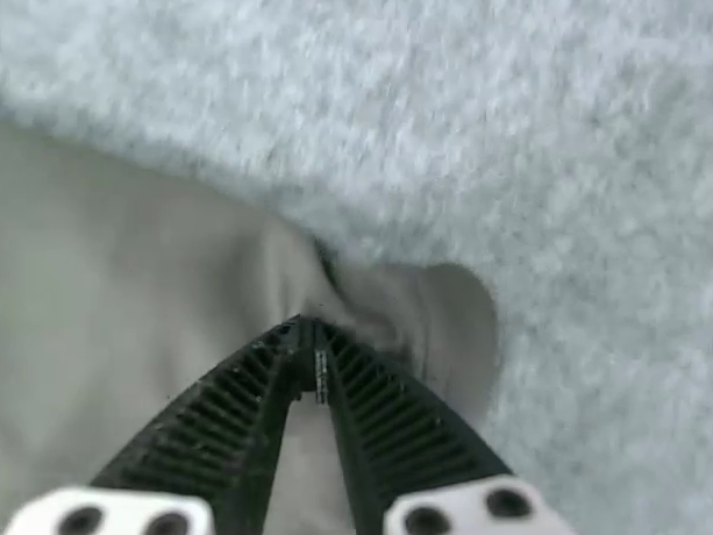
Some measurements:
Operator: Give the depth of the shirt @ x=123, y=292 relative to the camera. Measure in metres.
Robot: 0.137 metres.
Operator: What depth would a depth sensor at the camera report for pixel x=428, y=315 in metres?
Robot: 0.135 metres.
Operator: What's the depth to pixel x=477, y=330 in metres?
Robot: 0.139 metres.
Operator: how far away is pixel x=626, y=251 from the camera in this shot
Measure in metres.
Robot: 0.142 metres.
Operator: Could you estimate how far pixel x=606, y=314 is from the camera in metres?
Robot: 0.149 metres.
